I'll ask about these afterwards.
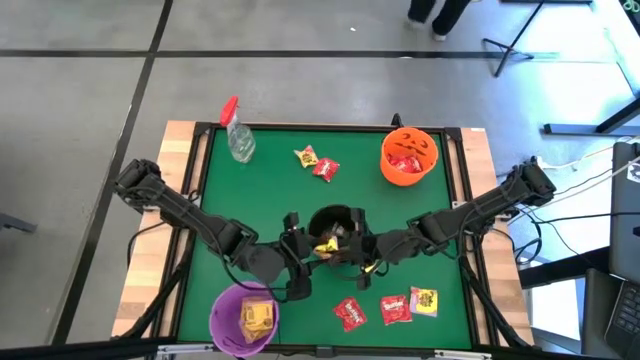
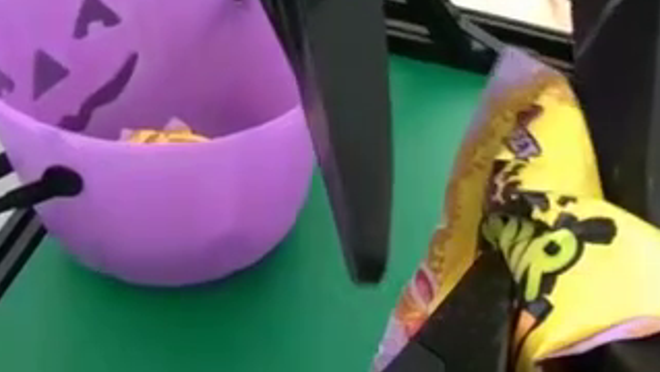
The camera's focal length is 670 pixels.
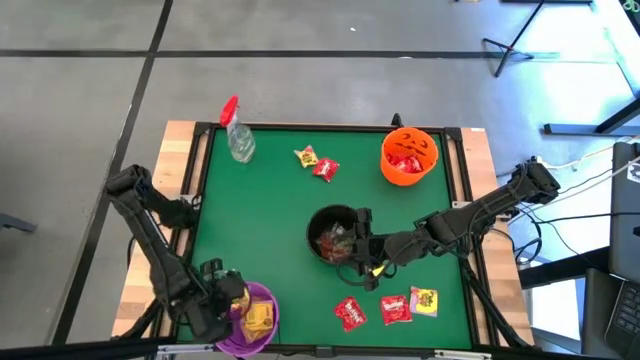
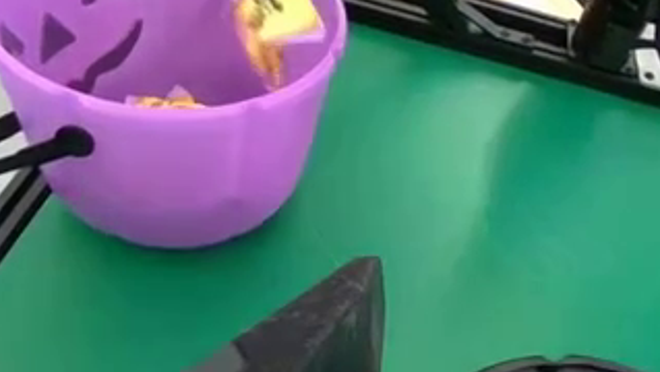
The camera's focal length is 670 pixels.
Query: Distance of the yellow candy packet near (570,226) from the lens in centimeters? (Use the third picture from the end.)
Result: 8 cm
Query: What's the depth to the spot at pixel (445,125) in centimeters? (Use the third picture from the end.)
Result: 52 cm
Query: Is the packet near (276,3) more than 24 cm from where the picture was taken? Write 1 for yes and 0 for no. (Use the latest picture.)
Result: 1
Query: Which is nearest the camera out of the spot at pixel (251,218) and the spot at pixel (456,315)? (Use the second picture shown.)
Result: the spot at pixel (456,315)
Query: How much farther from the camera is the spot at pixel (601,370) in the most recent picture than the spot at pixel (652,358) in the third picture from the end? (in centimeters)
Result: 18 cm
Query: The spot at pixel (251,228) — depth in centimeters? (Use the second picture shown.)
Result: 36 cm
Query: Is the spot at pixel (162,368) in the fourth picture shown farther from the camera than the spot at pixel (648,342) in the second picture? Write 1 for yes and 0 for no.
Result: 1
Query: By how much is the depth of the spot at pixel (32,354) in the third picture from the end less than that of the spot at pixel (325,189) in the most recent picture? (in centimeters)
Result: 9 cm
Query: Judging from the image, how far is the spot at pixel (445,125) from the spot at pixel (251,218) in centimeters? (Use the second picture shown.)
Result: 22 cm
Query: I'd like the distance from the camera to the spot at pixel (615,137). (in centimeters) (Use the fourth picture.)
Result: 53 cm
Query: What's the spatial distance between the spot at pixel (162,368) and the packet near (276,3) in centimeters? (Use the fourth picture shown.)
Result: 20 cm
